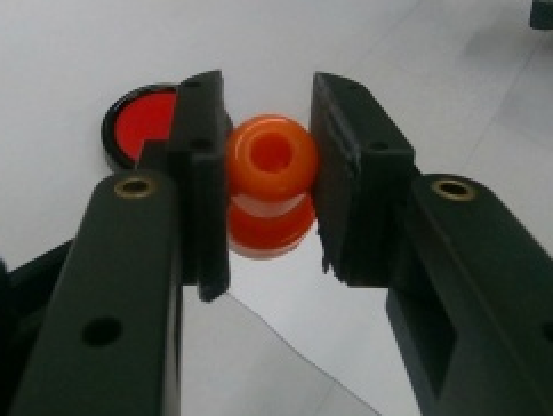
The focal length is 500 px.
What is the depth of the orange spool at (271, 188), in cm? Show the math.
Real size ≈ 3.1 cm
Opposite edges: (271, 115), (271, 257)
Size in the image = 257 - 115 = 142 px
Distance = focal length × real size / size in the image = 500 × 3.1 / 142 = 10.9 cm
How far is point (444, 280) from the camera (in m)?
0.07
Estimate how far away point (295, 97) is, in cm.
30.6
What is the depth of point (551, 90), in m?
0.35
